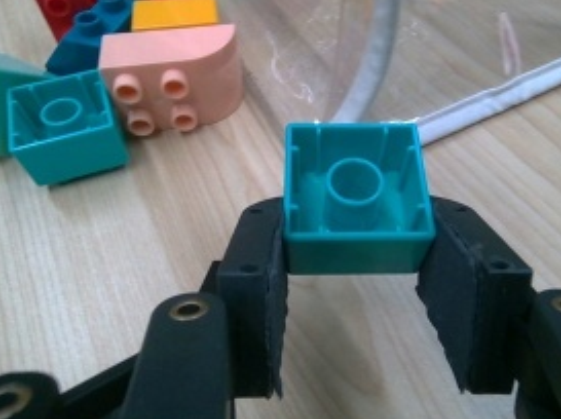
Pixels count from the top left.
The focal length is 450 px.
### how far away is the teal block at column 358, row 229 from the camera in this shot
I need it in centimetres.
approximately 9.8 centimetres

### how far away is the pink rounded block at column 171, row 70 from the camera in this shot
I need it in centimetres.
approximately 15.4 centimetres

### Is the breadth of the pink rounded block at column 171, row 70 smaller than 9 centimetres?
yes

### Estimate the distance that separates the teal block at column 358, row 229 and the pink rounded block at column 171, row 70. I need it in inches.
approximately 3.8 inches

